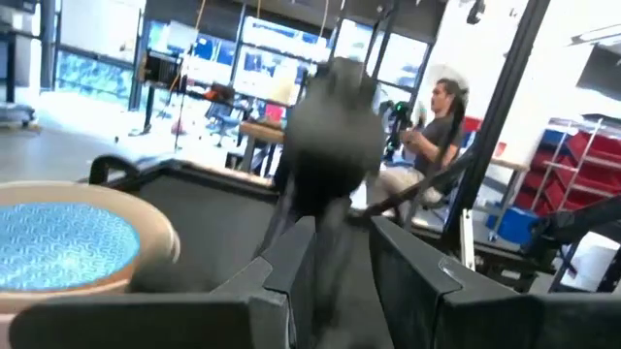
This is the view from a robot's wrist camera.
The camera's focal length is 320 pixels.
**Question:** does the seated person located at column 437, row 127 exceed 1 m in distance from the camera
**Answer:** yes

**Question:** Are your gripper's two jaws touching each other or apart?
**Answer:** The jaws are apart, with a gap between them.

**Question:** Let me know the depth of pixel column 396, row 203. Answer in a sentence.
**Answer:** That's 0.77 m.

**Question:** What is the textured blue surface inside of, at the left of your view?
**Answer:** A round tan-rimmed container

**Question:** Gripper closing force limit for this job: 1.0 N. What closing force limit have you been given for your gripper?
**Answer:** The gripper closing force limit is 1.0 N.

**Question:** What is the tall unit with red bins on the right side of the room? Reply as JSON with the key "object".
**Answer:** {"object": "storage rack"}

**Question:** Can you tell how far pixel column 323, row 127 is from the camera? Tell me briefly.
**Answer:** Close to 0.21 m.

